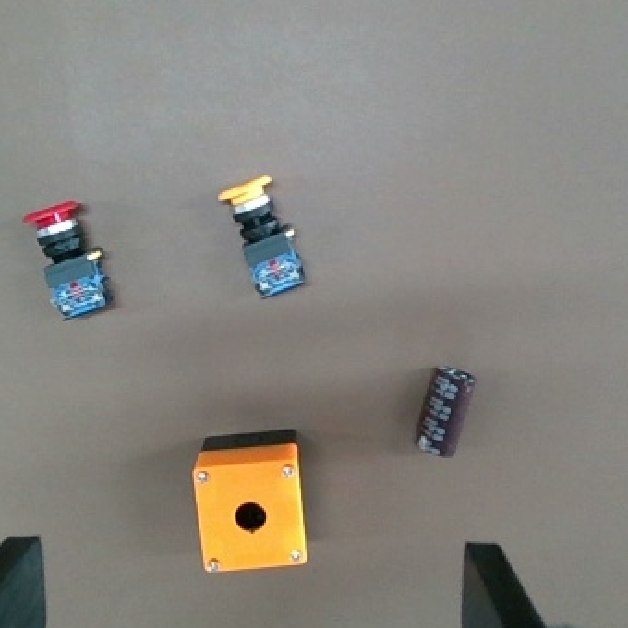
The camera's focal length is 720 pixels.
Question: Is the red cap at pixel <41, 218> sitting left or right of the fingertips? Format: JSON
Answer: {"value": "left"}

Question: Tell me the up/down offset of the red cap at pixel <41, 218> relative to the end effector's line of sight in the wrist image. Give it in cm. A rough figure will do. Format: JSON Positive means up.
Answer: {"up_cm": 8}

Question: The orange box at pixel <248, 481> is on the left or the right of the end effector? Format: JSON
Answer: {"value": "left"}

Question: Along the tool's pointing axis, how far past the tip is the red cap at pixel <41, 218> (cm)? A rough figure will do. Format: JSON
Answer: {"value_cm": 33}

